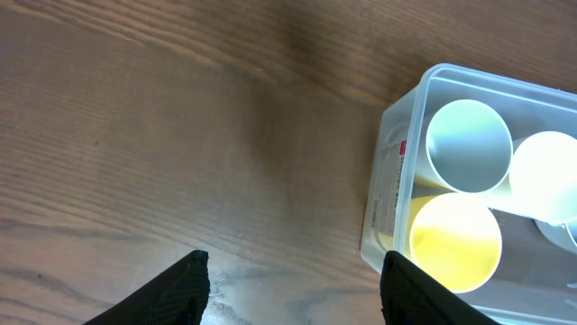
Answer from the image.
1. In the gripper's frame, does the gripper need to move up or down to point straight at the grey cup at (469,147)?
down
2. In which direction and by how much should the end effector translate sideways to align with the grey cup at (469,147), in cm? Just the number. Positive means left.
-15.7
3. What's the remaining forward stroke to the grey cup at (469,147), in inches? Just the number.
6.4
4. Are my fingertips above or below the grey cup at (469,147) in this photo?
below
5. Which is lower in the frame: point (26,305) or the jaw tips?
point (26,305)
